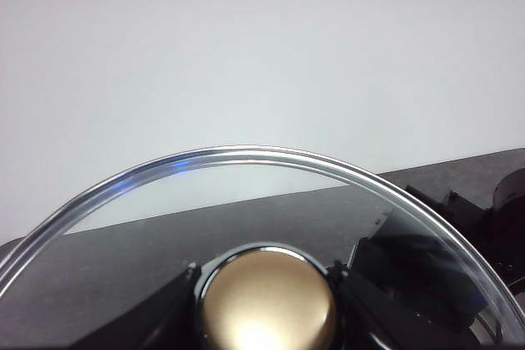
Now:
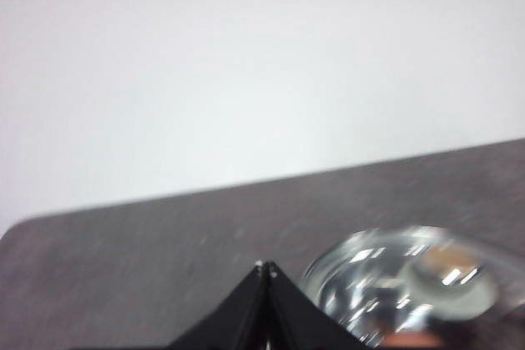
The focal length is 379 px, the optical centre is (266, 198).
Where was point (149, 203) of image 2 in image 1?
[135, 223]
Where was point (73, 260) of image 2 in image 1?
[64, 282]
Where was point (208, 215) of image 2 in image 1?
[191, 235]
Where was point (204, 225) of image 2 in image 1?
[187, 245]
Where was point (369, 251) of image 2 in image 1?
hidden
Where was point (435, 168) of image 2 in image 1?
hidden
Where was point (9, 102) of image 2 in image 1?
[1, 133]
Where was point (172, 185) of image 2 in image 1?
[157, 205]
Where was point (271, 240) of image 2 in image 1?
hidden
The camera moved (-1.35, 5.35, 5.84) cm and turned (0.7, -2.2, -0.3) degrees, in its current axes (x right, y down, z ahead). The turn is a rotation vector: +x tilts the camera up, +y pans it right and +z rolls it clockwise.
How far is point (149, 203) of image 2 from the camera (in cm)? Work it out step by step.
Match in image 1: (135, 223)
Lens distortion: small
With the camera's turn undone = (135, 223) rotated by (-0.7, 2.2, 0.3) degrees = (151, 227)
Shift in y = 227 - 203 = 24 px
Pixels from centre = 227 - 198 = 29 px
Depth = (focal length · move down - pixels from centre · move ahead) / shift = (379 · 5.35 - 29 · 5.84) / 24 = (2027.65 - 169.36) / 24 = 1858.29 / 24 = 77.4 cm
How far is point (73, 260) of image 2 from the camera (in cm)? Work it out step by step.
Match in image 1: (64, 282)
Lens distortion: small
With the camera's turn undone = (64, 282) rotated by (-0.7, 2.2, 0.3) degrees = (81, 284)
Shift in y = 284 - 260 = 24 px
Pixels from centre = 284 - 198 = 86 px
Depth = (focal length · move down - pixels from centre · move ahead) / shift = (379 · 5.35 - 86 · 5.84) / 24 = (2027.65 - 502.24) / 24 = 1525.41 / 24 = 63.6 cm
